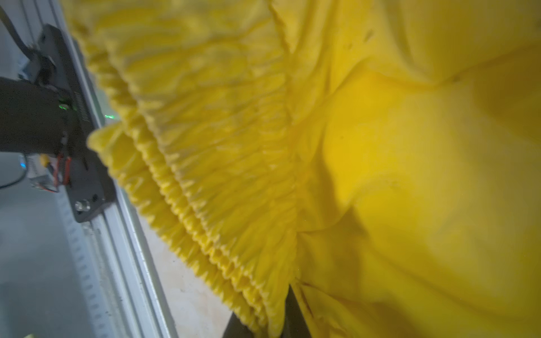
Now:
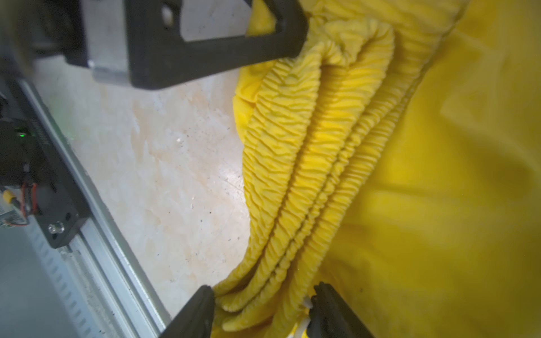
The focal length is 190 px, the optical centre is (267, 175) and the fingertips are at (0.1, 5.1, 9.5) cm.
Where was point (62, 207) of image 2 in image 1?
[91, 186]
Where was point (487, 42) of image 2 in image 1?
out of view
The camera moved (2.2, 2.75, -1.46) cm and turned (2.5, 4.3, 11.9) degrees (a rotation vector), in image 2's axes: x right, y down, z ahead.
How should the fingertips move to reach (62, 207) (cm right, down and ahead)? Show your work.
Match in image 1: (91, 186)
Lens distortion: small, but non-square pixels can throw off triangulation
Depth by eye ≈ 19.3 cm
Right of the camera ≈ -21.0 cm
Down from the camera ≈ 3.0 cm
From the fingertips = (right, down, depth) - fingertips = (-21.0, 3.0, 19.3) - (0.1, 5.1, 9.5) = (-21.1, -2.1, 9.8) cm
Between the fingers? no
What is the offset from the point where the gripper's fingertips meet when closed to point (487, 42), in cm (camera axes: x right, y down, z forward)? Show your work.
Match in image 1: out of view, so can't triangulate
Depth by eye ≈ 8.1 cm
Right of the camera ≈ 9.4 cm
Down from the camera ≈ -5.3 cm
From the fingertips = (right, down, depth) - fingertips = (9.4, -5.3, 8.1) - (0.1, 5.1, 9.5) = (9.3, -10.4, -1.4) cm
Between the fingers? no
